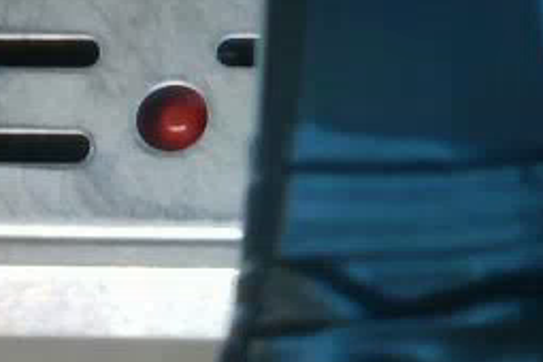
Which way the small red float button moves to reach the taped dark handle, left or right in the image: right.
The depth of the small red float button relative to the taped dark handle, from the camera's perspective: farther.
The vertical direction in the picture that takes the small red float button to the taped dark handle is down.
